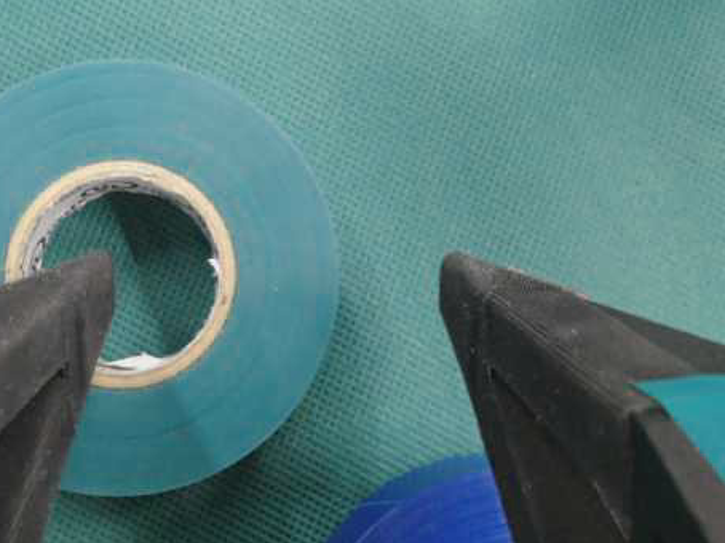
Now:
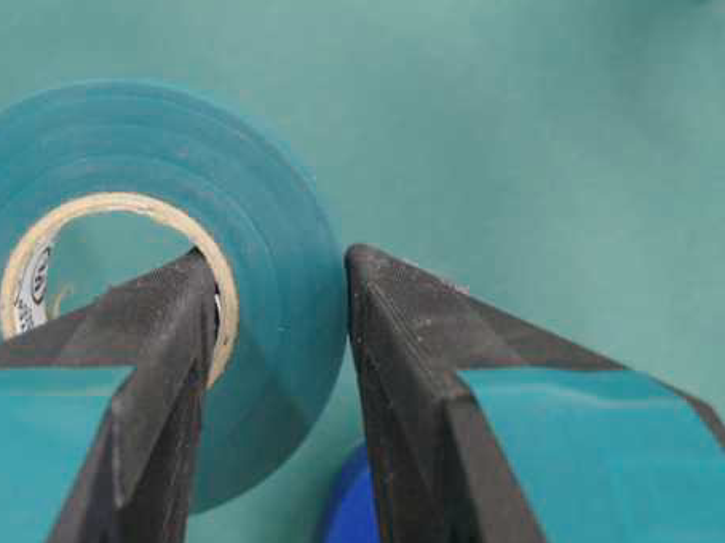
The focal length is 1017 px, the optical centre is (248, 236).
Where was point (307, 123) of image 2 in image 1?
[288, 110]
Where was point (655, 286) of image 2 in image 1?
[720, 304]
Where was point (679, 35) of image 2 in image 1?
out of view
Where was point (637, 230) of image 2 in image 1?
[696, 236]
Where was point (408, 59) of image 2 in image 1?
[409, 32]
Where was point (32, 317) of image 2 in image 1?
moved
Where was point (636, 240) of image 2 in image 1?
[694, 247]
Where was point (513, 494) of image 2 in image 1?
on the gripper
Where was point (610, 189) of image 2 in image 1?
[661, 186]
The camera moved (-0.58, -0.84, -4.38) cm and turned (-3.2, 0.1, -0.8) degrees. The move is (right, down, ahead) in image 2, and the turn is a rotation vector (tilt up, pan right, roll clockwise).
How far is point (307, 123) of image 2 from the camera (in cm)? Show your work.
Same point in image 1: (288, 110)
Lens distortion: small
With the camera's turn undone = (288, 110) rotated by (3.2, -0.1, 0.8) degrees = (289, 52)
Parallax in y = 52 − 123 = -71 px
Pixels from centre = 52 − 236 = -184 px
Depth = (focal length × move down − pixels from centre × move ahead) ÷ parallax = (1017 × (-0.84) − (-184) × (-4.38)) ÷ (-71) = (-854.28 − 805.92) ÷ (-71) = -1660.2 ÷ (-71) = 23.4 cm
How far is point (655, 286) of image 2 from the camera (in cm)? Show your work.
Same point in image 1: (720, 304)
Lens distortion: small
With the camera's turn undone = (720, 304) rotated by (3.2, -0.1, 0.8) degrees = (716, 254)
Parallax in x = 716 − 655 = 61 px
Pixels from centre = 716 − 248 = 468 px
Depth = (focal length × move right − pixels from centre × move ahead) ÷ parallax = (1017 × (-0.58) − 468 × (-4.38)) ÷ 61 = (-589.86 − (-2049.84)) ÷ 61 = 1459.98 ÷ 61 = 23.9 cm
